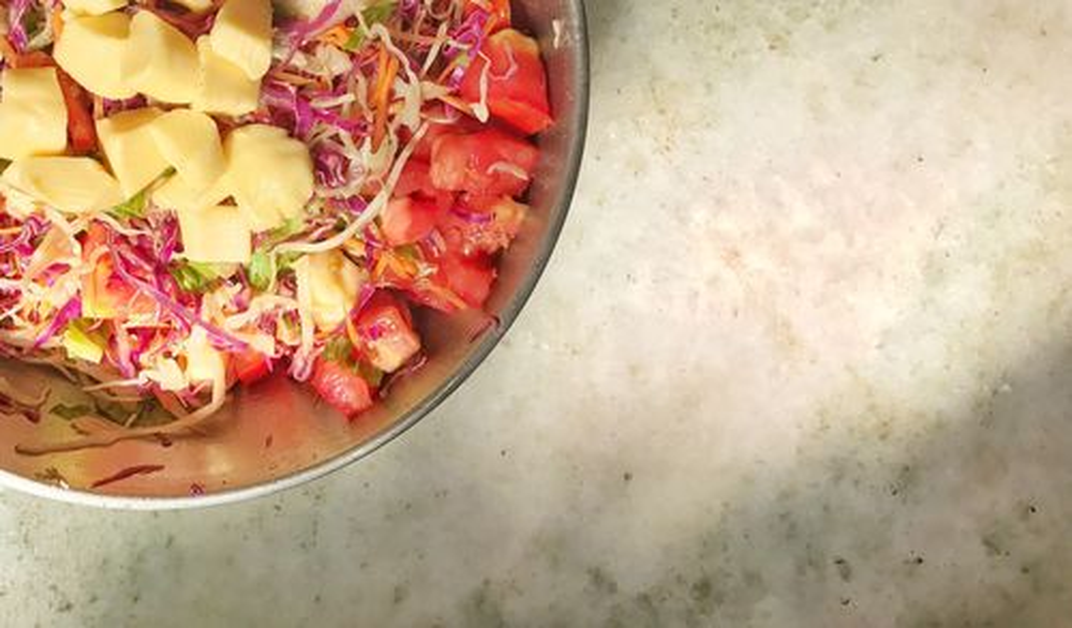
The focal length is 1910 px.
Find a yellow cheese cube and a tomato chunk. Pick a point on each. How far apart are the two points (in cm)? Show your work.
Yellow cheese cube: pixel (269, 174), depth ≈ 46.5 cm
Tomato chunk: pixel (483, 163), depth ≈ 48.4 cm
Gap in the image plane ≈ 5.2 cm
Depth gap = 48.4 − 46.5 = 1.9 cm
Total distance = √(gap in the image plane² + depth gap²) = √(5.2² + 1.9²) = 5.5 cm
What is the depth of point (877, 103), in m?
0.545
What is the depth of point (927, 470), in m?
0.547
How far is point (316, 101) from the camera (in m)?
0.476
